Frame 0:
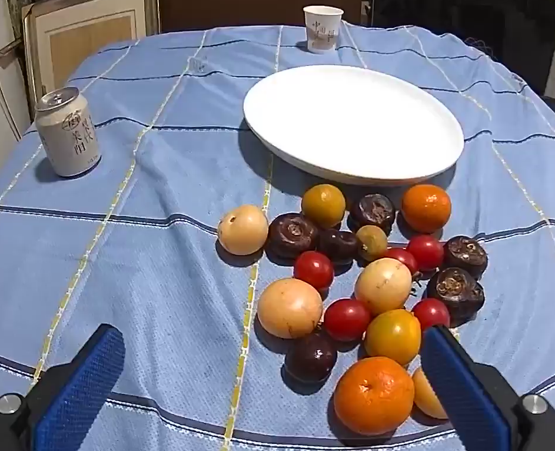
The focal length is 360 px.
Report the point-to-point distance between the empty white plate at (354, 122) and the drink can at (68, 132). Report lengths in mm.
333 mm
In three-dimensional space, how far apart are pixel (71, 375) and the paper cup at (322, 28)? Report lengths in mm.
656 mm
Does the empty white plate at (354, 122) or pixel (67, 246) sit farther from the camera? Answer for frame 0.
the empty white plate at (354, 122)
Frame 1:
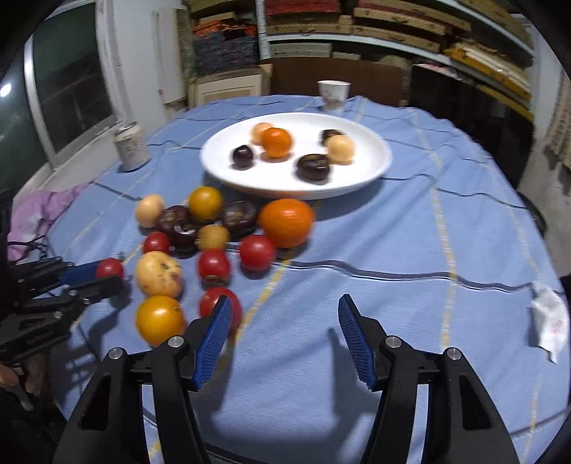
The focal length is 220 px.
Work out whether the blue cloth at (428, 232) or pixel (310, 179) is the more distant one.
pixel (310, 179)
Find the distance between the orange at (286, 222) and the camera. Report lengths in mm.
173 mm
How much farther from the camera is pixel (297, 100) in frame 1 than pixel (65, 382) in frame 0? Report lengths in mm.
497 mm
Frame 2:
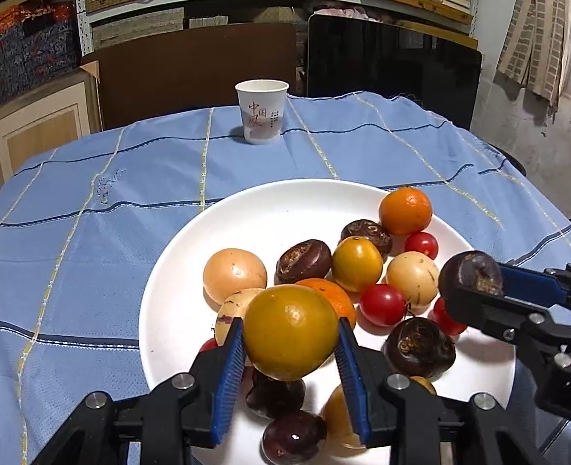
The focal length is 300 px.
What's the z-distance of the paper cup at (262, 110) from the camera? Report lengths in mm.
371 mm
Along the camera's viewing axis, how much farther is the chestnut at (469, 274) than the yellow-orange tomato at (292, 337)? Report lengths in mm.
35 mm
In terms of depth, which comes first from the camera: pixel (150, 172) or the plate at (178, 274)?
the plate at (178, 274)
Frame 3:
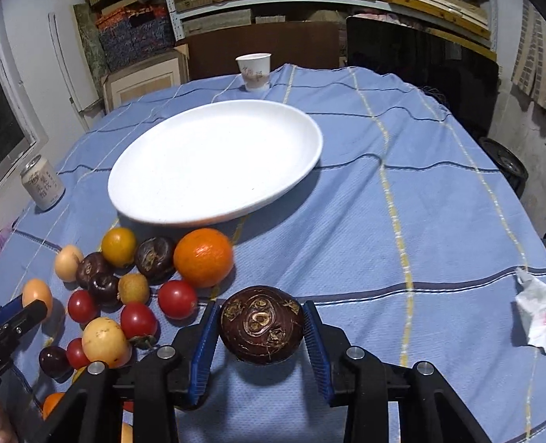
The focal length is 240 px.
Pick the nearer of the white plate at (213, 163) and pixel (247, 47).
the white plate at (213, 163)
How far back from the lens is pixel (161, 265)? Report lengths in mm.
179 mm
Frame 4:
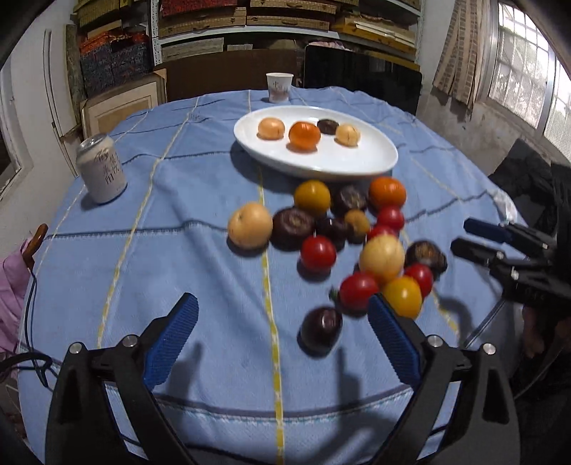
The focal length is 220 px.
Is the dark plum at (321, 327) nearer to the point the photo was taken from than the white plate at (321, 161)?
yes
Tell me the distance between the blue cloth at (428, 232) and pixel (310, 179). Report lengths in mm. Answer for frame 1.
147 mm
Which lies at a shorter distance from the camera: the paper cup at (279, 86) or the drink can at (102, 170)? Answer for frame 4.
the drink can
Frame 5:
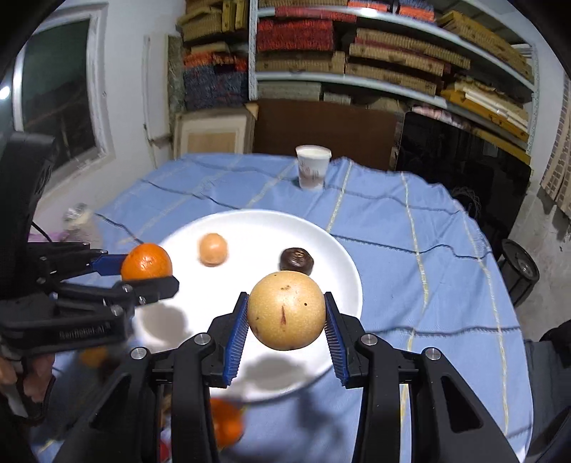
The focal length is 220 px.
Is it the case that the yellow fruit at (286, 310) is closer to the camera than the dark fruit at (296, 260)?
yes
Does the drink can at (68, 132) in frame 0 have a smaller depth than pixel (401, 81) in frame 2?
yes
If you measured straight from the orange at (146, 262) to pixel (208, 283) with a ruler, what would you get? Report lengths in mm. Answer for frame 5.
124 mm
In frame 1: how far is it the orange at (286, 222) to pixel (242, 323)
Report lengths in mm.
84 mm
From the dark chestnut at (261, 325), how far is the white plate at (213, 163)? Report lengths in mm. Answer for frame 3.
227 mm
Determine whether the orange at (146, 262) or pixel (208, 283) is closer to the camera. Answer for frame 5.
the orange at (146, 262)
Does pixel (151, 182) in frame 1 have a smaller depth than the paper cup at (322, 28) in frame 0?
yes
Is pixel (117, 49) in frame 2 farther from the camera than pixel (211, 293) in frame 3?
yes
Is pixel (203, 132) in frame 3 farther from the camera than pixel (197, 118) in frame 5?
no
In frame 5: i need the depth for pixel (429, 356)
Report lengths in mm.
61 mm
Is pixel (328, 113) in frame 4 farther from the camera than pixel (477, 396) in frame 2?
yes
